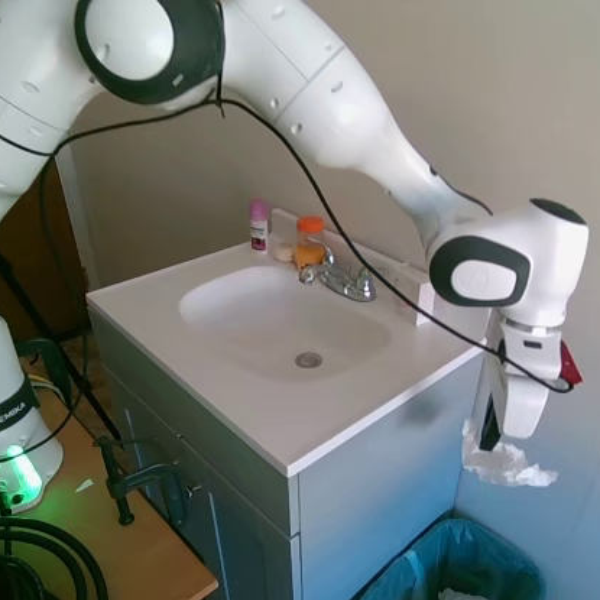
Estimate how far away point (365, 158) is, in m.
0.59
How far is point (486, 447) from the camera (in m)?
0.79
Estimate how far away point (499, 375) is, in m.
0.72
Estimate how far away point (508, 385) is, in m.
0.65
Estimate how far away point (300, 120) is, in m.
0.54
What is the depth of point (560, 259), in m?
0.62
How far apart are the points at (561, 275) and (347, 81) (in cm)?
30.6
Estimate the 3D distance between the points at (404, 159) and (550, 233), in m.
0.19
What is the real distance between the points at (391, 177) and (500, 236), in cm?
15.3
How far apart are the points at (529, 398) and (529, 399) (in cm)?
0.2
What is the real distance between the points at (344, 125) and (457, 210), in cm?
21.2
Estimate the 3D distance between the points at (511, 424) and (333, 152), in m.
0.36
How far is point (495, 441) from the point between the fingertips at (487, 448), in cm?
2.5
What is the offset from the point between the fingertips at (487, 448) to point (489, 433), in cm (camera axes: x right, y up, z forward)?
-0.5, 2.7, -2.9
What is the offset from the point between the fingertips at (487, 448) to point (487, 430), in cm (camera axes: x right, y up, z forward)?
-0.8, 3.1, -3.2
